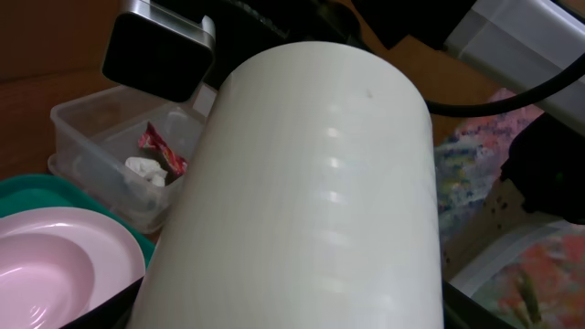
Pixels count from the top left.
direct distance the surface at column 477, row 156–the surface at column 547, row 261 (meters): 0.449
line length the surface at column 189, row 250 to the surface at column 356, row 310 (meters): 0.031
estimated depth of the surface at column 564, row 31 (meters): 0.190
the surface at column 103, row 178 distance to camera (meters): 0.396
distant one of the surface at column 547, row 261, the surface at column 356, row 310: surface at column 547, row 261
